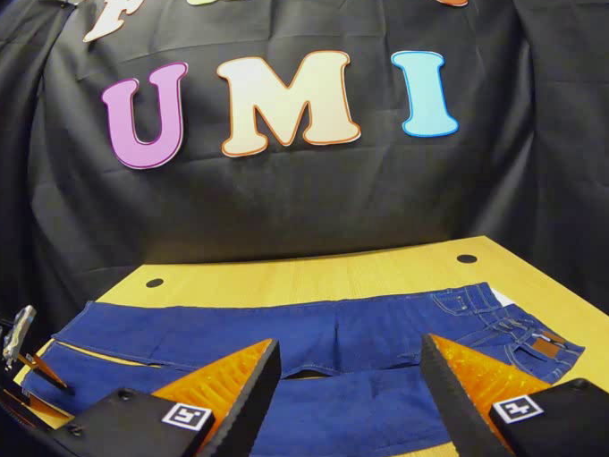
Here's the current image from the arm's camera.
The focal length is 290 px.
Input: does the point at (436, 109) sit further than 300 millimeters away from the lens
True or false?
Output: True.
Input: does the point at (505, 303) sit closer to the lens than the point at (350, 266) does
True or false?
Output: True.
Input: Identify the one closer to the camera: the point at (212, 259) or the point at (343, 108).
Output: The point at (343, 108).
Input: Does the point at (254, 30) lie beyond 1000 millimeters of the camera? True or false?
Output: False.
Input: distance from camera to the point at (415, 71)?
Output: 650 millimeters.
Input: The point at (415, 71) from the point at (343, 108), distance?
Output: 251 millimeters.
